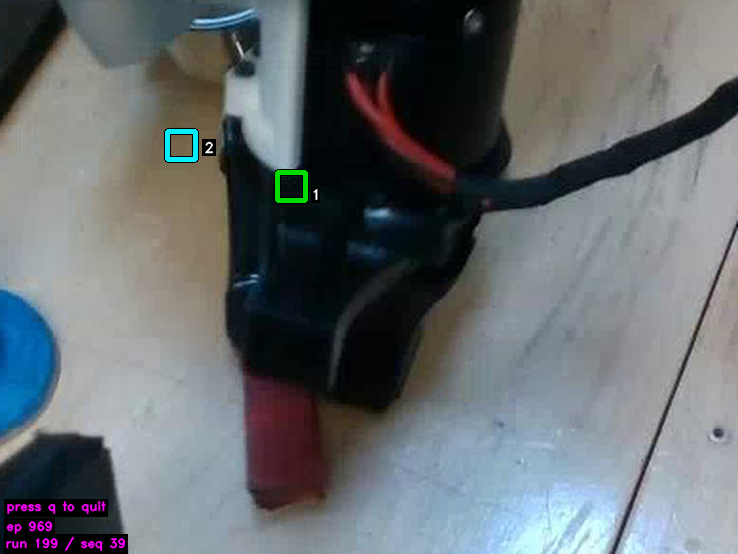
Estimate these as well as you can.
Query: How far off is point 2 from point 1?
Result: 6.0 in
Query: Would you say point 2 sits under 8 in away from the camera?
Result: no
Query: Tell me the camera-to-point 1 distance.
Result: 10.4 in
